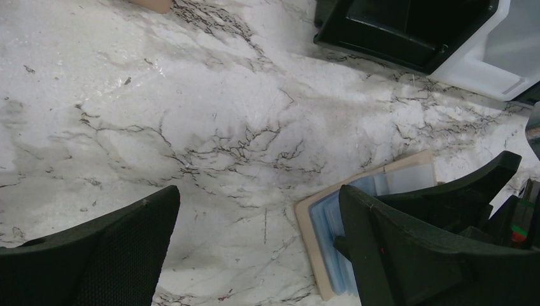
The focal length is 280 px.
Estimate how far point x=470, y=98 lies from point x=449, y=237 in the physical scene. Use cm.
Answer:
The estimated distance from point x=470, y=98 to point x=449, y=237 is 31.2 cm.
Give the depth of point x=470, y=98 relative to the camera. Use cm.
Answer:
The z-distance from the camera to point x=470, y=98 is 31.6 cm.
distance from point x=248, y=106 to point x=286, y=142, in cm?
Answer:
A straight line from point x=248, y=106 to point x=286, y=142 would be 4.6 cm long.
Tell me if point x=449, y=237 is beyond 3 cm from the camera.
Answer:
Yes.
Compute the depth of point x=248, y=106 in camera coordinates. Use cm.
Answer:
Point x=248, y=106 lies at roughly 22.5 cm from the camera.
